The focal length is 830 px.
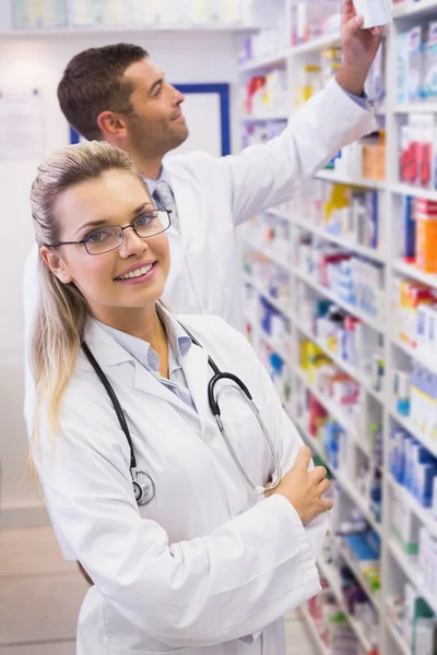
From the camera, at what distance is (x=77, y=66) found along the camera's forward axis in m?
2.75

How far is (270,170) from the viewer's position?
2953 mm

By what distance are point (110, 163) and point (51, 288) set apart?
0.89 ft

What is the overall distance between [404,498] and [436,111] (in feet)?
4.01

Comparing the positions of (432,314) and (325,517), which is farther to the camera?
(432,314)

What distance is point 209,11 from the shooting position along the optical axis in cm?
460

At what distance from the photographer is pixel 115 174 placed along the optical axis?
1.58 meters

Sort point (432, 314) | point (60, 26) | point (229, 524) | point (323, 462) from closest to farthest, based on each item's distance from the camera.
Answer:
point (229, 524), point (432, 314), point (323, 462), point (60, 26)

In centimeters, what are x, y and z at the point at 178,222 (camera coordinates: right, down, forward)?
(-13, -35, 276)

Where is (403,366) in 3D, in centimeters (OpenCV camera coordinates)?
(63, 13, 282)

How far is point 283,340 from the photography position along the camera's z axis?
461cm

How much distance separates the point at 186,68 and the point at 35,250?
3083 millimetres

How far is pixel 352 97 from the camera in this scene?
8.63 feet

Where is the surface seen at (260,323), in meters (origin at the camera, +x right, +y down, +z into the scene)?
(0.27, -0.02, 5.36)

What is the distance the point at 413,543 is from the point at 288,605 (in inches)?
51.6

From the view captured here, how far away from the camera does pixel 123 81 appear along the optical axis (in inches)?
105

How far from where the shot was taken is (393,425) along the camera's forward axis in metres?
2.88

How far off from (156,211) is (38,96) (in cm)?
345

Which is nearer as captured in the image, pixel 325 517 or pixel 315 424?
pixel 325 517

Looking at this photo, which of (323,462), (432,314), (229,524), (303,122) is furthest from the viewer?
(323,462)

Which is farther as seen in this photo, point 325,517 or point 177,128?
point 177,128

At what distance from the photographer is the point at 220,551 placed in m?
1.49

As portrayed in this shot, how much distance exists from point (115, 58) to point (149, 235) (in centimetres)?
133
